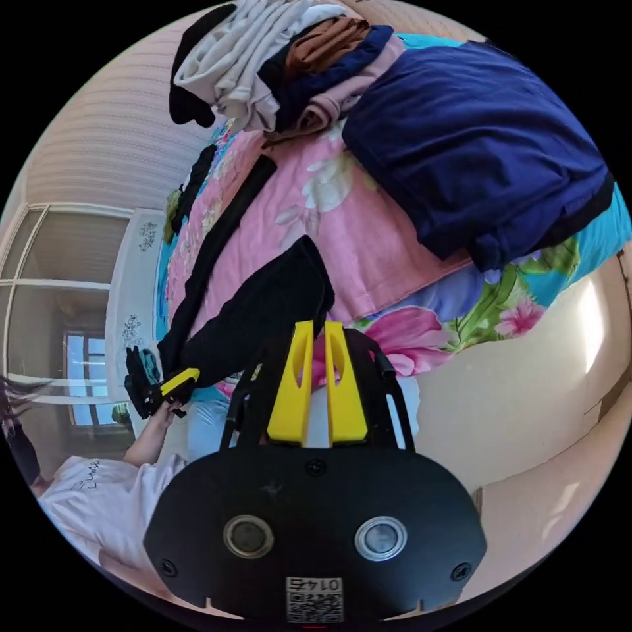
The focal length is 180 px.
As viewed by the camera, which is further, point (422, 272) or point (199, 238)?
point (199, 238)

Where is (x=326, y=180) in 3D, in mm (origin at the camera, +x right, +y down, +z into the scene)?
(16, -172, 186)

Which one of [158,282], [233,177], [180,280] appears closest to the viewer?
[233,177]

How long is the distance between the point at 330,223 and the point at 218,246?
0.896 ft

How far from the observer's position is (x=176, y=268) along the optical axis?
29.05 inches

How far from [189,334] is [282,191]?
500 millimetres

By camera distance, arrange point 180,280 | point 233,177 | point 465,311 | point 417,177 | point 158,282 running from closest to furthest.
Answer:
point 417,177 < point 465,311 < point 233,177 < point 180,280 < point 158,282

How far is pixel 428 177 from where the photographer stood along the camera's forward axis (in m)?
0.088

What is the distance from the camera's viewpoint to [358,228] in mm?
163

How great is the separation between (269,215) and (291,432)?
28.7 cm

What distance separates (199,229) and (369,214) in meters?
0.639

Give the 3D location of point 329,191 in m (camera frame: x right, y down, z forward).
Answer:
(0.018, -0.152, 0.183)

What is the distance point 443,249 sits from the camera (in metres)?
0.098

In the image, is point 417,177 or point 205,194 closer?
point 417,177

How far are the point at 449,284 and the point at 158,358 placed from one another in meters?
1.165

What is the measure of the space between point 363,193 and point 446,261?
10.6 cm

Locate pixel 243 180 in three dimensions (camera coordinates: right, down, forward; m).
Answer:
(-0.171, -0.344, 0.349)

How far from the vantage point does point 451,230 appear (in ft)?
0.282

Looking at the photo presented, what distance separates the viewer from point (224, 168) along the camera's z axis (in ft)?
1.411

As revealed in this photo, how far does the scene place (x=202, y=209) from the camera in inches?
20.90

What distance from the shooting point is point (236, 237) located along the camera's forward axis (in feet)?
1.033

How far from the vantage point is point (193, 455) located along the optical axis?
423 mm

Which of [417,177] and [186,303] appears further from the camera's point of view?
[186,303]
